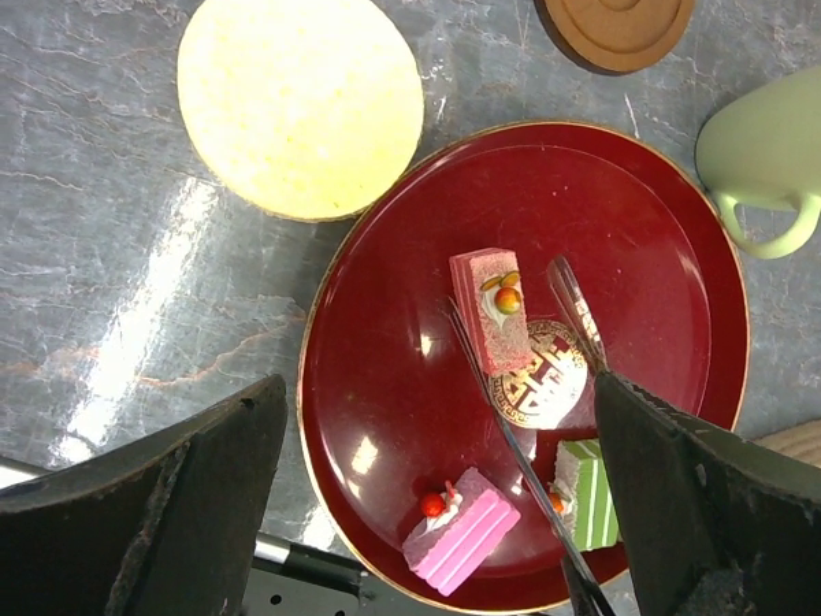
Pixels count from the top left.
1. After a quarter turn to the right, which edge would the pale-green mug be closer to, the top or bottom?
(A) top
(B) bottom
B
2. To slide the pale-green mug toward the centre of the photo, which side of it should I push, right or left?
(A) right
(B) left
A
